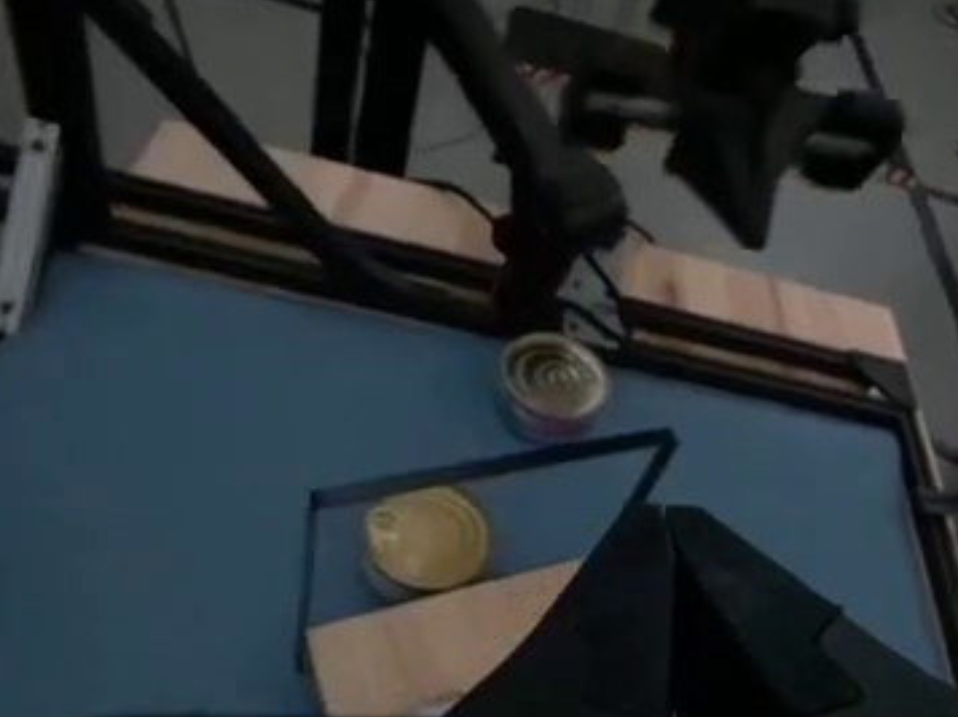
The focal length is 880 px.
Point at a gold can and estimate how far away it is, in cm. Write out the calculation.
Pixel: (425, 543)
Edge pixels: (365, 548), (490, 532)
Span in the image = √((490 − 365)² + (548 − 532)²) = 126 px
Real span ≈ 8.1 cm
Depth = focal length × real span / span in the image = 880 × 8.1 / 126 = 56.6 cm
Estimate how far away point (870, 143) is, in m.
0.50
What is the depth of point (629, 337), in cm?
77.6
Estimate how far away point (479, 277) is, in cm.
77.0
